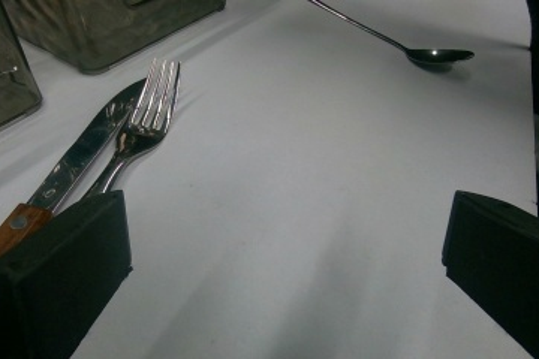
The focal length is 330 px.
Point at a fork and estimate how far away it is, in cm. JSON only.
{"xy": [142, 133], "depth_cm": 17.7}
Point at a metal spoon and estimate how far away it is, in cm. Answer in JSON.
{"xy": [427, 56], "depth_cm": 26.6}
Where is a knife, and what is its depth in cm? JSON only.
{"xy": [32, 213], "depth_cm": 13.0}
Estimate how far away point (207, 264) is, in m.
0.137
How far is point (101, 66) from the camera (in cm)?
20.3
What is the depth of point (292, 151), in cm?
18.7
